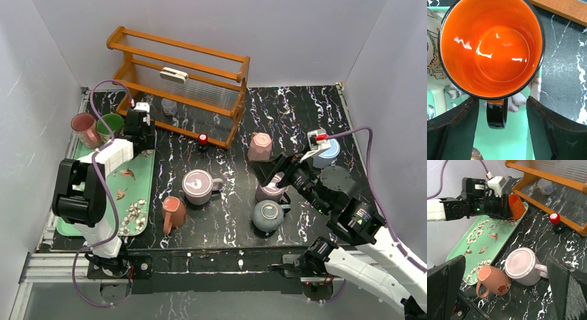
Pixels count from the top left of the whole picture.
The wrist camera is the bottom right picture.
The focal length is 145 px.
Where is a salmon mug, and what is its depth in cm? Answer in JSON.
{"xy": [495, 281], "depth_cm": 44.6}
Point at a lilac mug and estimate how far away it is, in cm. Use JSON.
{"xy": [522, 266], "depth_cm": 41.2}
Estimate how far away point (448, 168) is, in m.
0.725
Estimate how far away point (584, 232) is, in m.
0.445
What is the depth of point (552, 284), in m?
0.129
